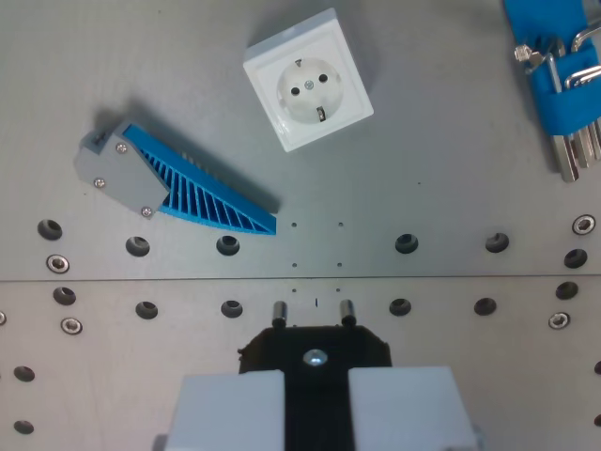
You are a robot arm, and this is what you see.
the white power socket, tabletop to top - 5.0 cm
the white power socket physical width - 6.0 cm
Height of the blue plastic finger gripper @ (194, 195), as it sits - 3.5 cm
